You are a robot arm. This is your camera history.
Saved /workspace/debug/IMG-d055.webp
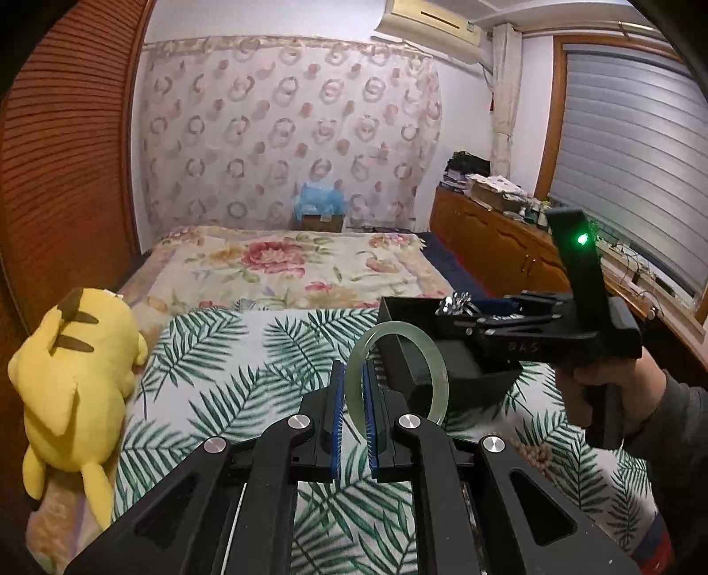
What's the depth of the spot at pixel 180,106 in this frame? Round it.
1.2 m

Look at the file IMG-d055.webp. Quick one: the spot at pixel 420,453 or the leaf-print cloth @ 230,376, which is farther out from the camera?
the leaf-print cloth @ 230,376

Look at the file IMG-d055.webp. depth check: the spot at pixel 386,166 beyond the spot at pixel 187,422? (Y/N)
Y

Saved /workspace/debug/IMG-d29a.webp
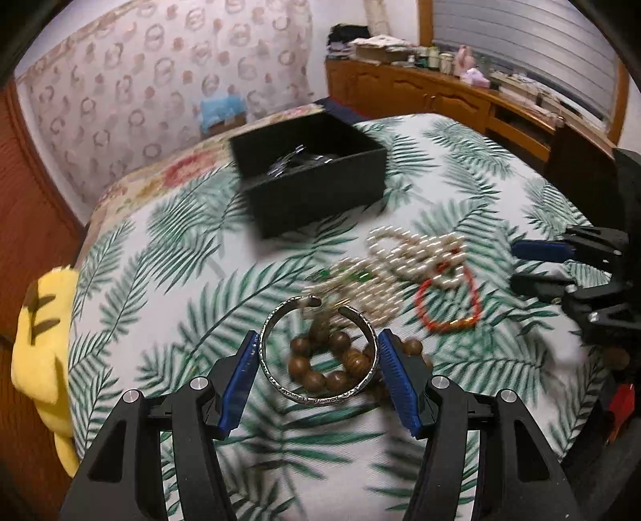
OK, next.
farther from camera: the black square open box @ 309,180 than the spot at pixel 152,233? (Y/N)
N

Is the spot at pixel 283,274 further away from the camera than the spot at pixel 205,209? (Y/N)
N

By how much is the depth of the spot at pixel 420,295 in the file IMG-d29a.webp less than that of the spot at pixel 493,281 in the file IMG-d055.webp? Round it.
1.5 m

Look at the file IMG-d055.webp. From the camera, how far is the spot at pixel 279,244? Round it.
1.2 m

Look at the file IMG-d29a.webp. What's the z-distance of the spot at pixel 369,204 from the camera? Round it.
0.2 m

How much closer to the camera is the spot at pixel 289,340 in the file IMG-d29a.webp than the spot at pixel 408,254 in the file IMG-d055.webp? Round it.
1.2 m

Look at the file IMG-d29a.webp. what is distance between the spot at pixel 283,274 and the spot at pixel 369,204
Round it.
0.1 m

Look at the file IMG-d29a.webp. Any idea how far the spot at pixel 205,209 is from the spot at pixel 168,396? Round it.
0.2 m

